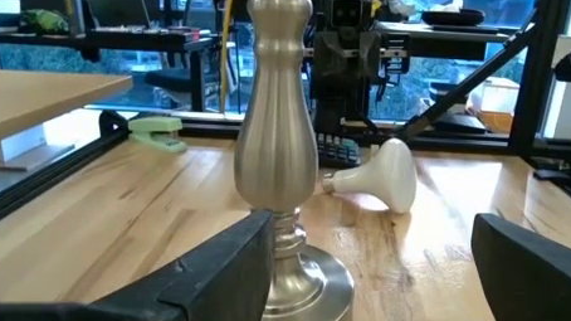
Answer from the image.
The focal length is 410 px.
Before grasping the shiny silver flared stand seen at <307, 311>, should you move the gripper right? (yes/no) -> No.
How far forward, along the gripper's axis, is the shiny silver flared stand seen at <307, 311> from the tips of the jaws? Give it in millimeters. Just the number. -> 154
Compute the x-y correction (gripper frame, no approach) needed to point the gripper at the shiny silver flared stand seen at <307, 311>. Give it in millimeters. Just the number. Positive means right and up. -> [-25, -160]
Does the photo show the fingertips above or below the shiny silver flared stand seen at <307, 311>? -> Above.
